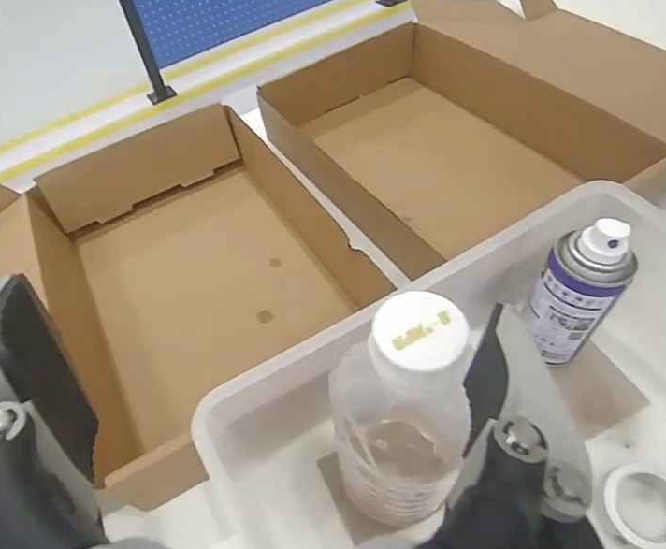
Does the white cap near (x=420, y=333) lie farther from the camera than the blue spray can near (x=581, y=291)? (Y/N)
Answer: N.
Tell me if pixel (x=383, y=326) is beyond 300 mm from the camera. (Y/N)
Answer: N.
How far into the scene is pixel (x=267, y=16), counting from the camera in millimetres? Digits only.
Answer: 2394
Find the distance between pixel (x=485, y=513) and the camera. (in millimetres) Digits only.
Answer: 76
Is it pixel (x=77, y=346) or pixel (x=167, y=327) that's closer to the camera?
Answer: pixel (x=77, y=346)
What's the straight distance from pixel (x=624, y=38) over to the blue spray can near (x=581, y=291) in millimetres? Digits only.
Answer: 505
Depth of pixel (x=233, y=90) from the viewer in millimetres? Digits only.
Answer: 2185
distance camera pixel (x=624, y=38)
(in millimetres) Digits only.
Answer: 600
